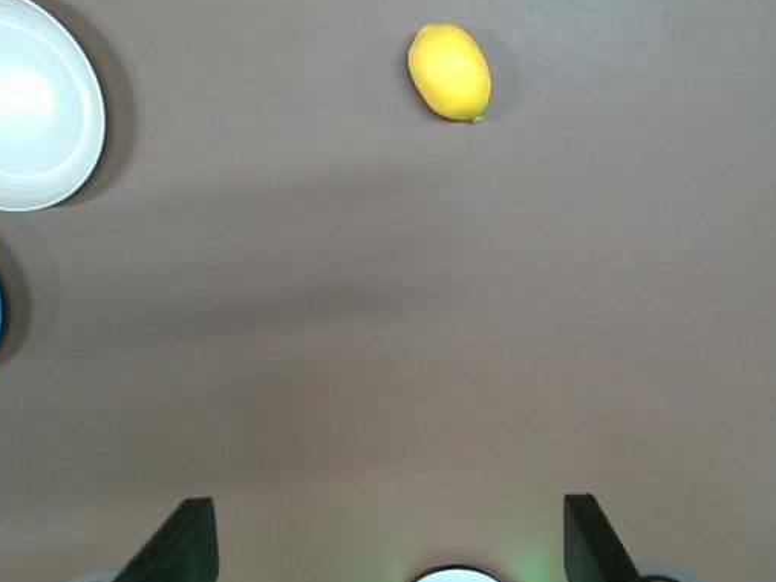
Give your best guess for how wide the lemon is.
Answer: About 6.3 centimeters across.
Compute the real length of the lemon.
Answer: Maybe 9.1 centimeters.
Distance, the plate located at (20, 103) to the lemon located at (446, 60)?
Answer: That's roughly 40.7 centimeters.
